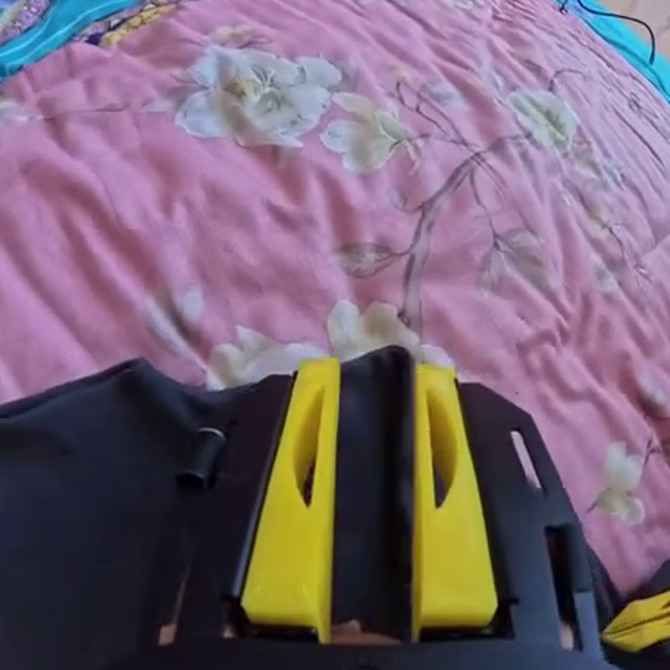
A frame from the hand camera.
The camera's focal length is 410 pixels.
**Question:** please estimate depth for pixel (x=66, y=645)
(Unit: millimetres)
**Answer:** 143

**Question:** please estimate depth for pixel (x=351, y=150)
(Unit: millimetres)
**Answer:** 261

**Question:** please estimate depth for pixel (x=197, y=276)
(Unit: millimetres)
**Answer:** 216

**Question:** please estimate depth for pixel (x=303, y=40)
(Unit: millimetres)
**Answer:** 297

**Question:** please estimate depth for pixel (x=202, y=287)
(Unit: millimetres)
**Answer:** 216

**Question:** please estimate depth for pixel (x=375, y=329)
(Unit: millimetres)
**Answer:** 231

